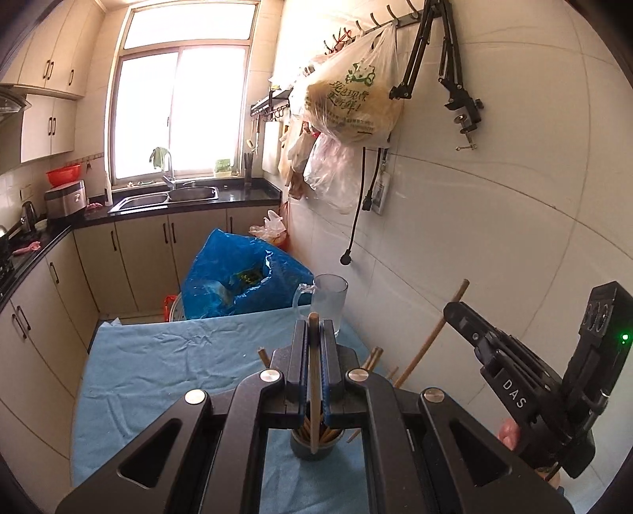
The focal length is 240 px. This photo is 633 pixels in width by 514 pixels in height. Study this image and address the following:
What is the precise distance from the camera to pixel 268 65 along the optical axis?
1.423m

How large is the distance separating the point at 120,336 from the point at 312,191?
2.989 ft

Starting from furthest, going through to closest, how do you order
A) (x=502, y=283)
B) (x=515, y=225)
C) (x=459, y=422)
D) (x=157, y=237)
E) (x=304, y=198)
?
(x=157, y=237), (x=304, y=198), (x=502, y=283), (x=515, y=225), (x=459, y=422)

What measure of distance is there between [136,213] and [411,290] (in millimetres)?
1448

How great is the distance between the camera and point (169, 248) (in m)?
1.314

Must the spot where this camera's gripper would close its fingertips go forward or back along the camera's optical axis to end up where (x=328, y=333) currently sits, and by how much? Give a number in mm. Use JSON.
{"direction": "back", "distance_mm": 23}

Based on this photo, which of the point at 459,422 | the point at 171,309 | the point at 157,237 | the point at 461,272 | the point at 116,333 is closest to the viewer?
the point at 459,422

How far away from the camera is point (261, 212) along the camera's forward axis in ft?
4.790

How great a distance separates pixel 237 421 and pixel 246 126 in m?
1.995

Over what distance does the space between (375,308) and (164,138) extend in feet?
6.354

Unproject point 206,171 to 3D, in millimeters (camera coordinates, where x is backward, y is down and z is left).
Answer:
(-1741, -765, 883)

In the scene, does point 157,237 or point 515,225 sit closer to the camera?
point 515,225

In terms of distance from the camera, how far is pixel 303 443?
27.3 cm

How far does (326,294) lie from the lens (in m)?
0.529

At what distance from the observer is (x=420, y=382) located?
53.8cm

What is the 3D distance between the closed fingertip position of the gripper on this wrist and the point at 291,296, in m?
0.664

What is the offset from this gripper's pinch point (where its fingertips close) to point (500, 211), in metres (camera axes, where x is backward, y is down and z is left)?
(-0.196, -0.129, -0.326)

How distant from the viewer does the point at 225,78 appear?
4.630 feet

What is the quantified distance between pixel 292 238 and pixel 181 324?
872mm

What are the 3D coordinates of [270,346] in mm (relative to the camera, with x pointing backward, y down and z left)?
(-548, 193, 105)

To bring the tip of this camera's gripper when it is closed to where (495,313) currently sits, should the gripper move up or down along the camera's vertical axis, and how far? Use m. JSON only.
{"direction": "down", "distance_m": 0.056}

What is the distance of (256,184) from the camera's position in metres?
1.782

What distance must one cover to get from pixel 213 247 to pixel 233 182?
120.4cm

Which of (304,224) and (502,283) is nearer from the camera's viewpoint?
(502,283)

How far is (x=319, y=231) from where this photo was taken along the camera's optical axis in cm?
101.8

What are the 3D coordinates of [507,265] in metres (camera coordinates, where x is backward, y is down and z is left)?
(-0.326, 0.001, -0.337)

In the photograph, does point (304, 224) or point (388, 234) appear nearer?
point (388, 234)
